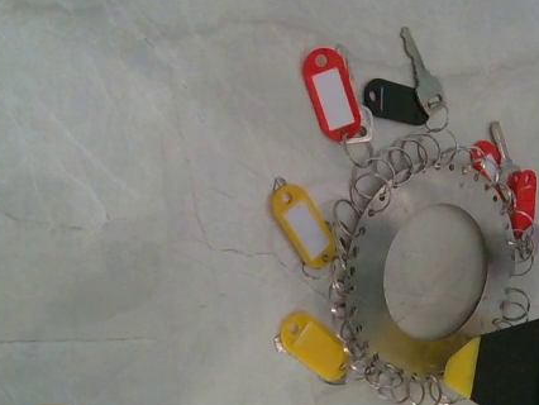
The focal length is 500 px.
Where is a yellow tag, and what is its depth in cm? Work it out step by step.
Pixel: (308, 341)
Opposite edges: (303, 362), (328, 330)
Size in pixels = √((328 - 303)² + (362 - 330)²) = 41 px
Actual size ≈ 2.2 cm
Distance = focal length · actual size / size in pixels = 500 · 2.2 / 41 = 26.8 cm
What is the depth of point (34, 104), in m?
0.200
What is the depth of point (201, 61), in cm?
23.3
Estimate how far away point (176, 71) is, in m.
0.227
